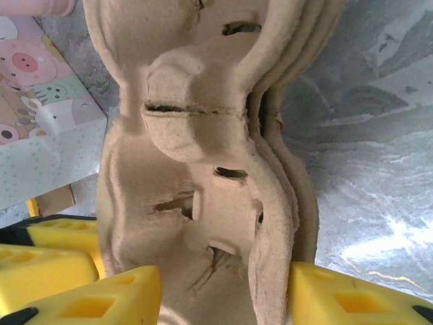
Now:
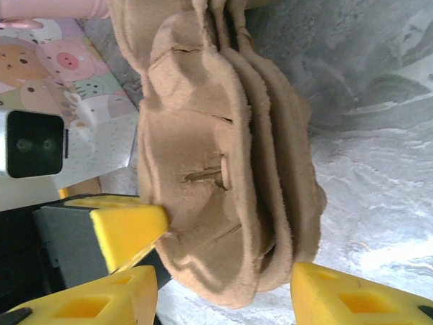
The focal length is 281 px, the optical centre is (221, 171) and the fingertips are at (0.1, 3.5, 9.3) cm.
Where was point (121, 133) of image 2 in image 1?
[88, 139]
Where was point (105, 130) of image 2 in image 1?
[70, 138]
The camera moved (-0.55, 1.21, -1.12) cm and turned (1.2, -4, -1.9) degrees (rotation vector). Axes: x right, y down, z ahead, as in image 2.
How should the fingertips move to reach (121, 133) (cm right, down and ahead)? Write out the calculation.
Same point in image 1: (88, 139)
Lens distortion: small
With the camera's turn undone = (88, 139) rotated by (-1.2, 4, 1.9) degrees = (113, 142)
Parallax in y = 142 - 133 = 9 px, too small to triangulate
Depth by eye ~ 31.9 cm
Right of the camera = (x - centre x) * depth / focal length = (121 - 221) * 31.9 / 281 = -11.4 cm
Down from the camera = (y - centre y) * depth / focal length = (133 - 171) * 31.9 / 281 = -4.3 cm
Offset = (right, down, depth) - fingertips = (-11.4, -4.3, 31.9) - (0.1, 3.5, 9.3) = (-11.5, -7.8, 22.6) cm
Between the fingers? no
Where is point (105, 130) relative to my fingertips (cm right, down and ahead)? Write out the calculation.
Same point in image 1: (70, 138)
Lens distortion: small
With the camera's turn undone = (70, 138) rotated by (-1.2, 4, 1.9) degrees = (96, 140)
Parallax in y = 140 - 130 = 10 px
Pixels from centre = 140 - 171 = -31 px
Depth = (focal length * move down - pixels from centre * move ahead) / parallax = (281 * 1.21 - (-31) * (-1.12)) / 10 = (340.01 - 34.72) / 10 = 305.29 / 10 = 30.5 cm
Right of the camera = (x - centre x) * depth / focal length = (105 - 221) * 30.5 / 281 = -12.6 cm
Down from the camera = (y - centre y) * depth / focal length = (130 - 171) * 30.5 / 281 = -4.5 cm
Offset = (right, down, depth) - fingertips = (-12.6, -4.5, 30.5) - (0.1, 3.5, 9.3) = (-12.7, -8.0, 21.2) cm
Between the fingers? no
